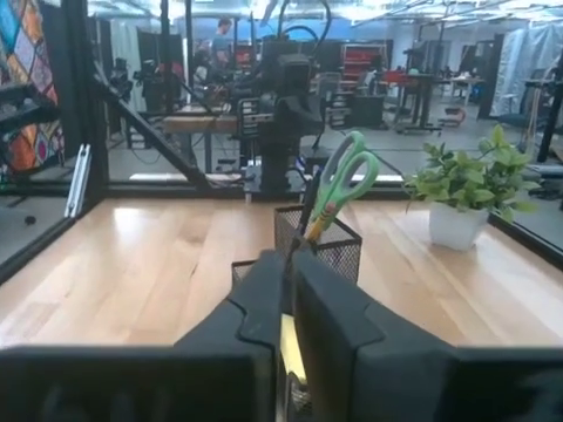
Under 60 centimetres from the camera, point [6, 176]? no
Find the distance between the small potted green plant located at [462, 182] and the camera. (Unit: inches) ~20.5 inches
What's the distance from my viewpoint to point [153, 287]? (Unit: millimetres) ~442 millimetres
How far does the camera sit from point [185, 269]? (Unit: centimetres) ~48.9 centimetres
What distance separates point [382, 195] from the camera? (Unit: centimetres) ~78.8 centimetres
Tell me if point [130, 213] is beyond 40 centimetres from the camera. yes
